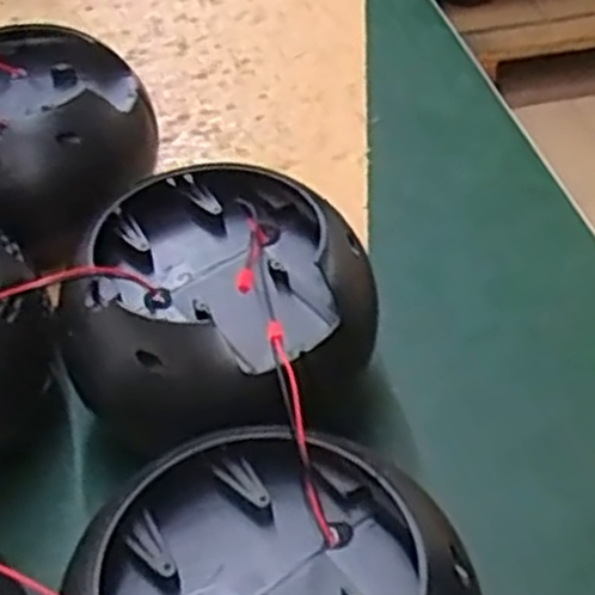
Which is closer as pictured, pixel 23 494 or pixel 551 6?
pixel 23 494

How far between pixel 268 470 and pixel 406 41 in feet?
1.32

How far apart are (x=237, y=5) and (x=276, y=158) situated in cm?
18.1

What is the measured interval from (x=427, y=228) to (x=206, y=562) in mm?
265

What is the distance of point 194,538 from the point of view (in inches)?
11.67

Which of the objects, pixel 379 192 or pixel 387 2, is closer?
pixel 379 192

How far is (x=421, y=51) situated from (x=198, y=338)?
0.35 metres

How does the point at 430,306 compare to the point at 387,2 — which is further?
the point at 387,2

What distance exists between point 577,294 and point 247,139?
0.22 m

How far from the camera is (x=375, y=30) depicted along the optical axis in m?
0.64

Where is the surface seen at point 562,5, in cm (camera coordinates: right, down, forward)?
(50.8, -56.1, 179.9)

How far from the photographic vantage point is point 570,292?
0.47 m

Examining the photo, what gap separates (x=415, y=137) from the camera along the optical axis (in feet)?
1.83

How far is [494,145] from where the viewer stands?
54.7cm

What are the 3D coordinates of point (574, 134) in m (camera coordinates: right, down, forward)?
(0.525, -0.310, 1.787)

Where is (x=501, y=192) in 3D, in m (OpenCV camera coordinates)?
(0.112, -0.058, 0.519)

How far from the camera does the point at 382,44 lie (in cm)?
63.0

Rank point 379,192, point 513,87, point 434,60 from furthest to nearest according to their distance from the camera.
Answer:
point 513,87
point 434,60
point 379,192

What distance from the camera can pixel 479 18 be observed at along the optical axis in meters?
1.79

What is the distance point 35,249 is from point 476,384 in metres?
0.23

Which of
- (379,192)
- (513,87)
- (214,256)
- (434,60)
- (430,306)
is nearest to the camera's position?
(214,256)

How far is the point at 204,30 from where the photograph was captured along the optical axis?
655 millimetres

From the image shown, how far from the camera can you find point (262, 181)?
0.41 metres
